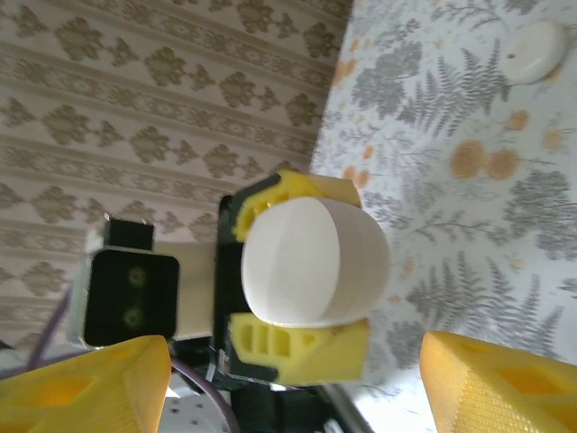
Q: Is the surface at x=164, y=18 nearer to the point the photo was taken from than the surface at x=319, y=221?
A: no
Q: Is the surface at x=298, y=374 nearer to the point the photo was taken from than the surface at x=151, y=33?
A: yes
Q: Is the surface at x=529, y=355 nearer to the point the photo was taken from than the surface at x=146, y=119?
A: yes
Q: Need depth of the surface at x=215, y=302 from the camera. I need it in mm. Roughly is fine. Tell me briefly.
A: Somewhere near 178 mm.
